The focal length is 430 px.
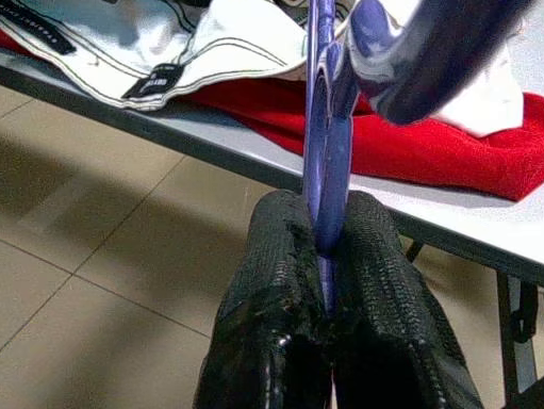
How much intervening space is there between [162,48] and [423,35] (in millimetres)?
267

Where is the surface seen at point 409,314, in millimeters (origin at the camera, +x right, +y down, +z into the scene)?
(18, 15, 57)

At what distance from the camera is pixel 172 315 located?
0.95m

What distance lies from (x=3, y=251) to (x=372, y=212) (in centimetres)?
112.7

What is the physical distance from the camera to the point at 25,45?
0.26m

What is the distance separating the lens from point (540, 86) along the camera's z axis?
394 mm

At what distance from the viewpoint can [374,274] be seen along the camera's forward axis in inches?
2.53

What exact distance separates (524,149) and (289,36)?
0.524 ft

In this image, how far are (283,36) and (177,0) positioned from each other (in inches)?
3.65

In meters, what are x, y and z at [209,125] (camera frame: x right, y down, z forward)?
(-0.039, -0.049, 0.261)

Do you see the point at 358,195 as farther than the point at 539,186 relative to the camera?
No

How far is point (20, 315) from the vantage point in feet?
2.97

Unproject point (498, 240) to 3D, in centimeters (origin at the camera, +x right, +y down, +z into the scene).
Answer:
(12.8, 2.0, 23.8)

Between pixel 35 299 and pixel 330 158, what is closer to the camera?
pixel 330 158

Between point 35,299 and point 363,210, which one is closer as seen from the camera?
point 363,210

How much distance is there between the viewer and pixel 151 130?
0.26m

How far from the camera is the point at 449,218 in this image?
242 millimetres

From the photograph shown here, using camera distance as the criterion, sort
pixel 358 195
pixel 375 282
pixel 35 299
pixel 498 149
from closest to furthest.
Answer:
pixel 375 282
pixel 358 195
pixel 498 149
pixel 35 299

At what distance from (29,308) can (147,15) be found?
0.84 m

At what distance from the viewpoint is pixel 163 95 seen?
25.0 centimetres

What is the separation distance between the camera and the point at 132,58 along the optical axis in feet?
0.91

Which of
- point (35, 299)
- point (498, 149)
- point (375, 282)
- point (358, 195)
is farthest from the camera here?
point (35, 299)

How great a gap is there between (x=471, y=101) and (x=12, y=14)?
0.984ft
